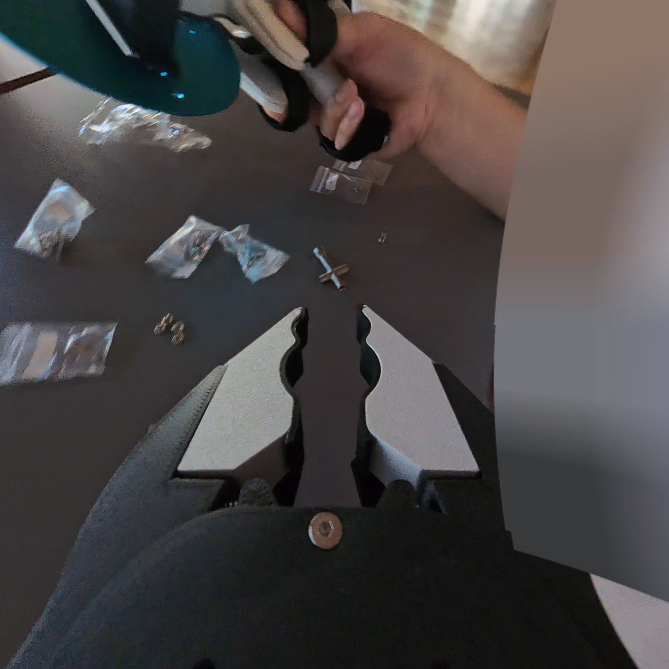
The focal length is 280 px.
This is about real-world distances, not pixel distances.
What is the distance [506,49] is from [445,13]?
116.8cm

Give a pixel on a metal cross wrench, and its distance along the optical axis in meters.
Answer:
(331,267), 0.242 meters

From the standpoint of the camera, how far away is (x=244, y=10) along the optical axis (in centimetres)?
15.8

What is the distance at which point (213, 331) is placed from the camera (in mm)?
208

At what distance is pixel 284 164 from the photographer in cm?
31.3

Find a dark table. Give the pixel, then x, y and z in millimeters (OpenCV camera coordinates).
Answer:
(108,416), at (-139, 50, 172)

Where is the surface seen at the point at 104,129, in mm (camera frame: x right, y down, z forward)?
(-228, -203, 279)

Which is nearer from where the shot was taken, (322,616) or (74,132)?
(322,616)

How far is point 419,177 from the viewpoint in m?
0.334

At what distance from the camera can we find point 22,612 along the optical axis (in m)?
0.129

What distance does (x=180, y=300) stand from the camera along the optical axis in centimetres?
21.7

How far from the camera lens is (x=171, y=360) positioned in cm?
19.4

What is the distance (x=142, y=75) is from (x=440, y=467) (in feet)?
0.649

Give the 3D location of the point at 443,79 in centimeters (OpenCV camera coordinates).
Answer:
(8.0, -18.7, 20.5)

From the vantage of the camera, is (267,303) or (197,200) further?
(197,200)

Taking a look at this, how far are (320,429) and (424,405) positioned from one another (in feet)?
0.388

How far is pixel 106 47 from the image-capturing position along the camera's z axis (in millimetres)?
123

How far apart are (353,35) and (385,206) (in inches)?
5.42

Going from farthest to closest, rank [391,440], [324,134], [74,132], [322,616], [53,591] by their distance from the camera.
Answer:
[74,132]
[324,134]
[53,591]
[391,440]
[322,616]
